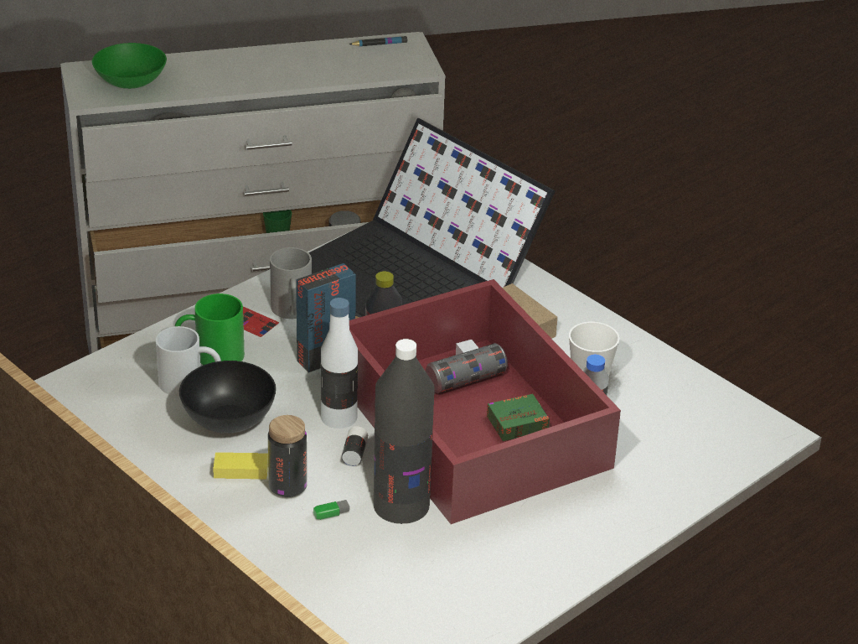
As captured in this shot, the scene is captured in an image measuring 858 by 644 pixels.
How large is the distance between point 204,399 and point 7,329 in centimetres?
174.1

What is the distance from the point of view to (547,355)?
3092 mm

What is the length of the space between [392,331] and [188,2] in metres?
2.89

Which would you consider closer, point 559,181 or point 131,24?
point 559,181

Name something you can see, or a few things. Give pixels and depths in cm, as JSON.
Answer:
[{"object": "box", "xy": [317, 309], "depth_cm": 312.8}, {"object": "jar", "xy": [287, 456], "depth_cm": 287.9}]

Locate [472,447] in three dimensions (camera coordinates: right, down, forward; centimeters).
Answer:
(7.0, 20.3, 304.3)

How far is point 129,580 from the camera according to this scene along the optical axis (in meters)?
2.81

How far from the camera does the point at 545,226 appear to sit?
515.8 centimetres

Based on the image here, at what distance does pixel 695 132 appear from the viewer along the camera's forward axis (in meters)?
5.60

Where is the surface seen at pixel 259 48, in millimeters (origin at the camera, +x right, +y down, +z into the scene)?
(-391, -631, 4329)

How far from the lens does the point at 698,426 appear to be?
3109 mm

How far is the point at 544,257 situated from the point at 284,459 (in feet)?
7.39

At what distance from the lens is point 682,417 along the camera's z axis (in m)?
3.13

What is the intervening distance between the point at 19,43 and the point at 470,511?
3315mm

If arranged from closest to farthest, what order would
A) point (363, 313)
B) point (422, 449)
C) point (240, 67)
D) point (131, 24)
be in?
1. point (422, 449)
2. point (363, 313)
3. point (240, 67)
4. point (131, 24)

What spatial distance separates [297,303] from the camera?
3.14m

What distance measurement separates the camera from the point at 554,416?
3114 mm

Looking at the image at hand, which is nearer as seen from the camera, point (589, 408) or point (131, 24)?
point (589, 408)
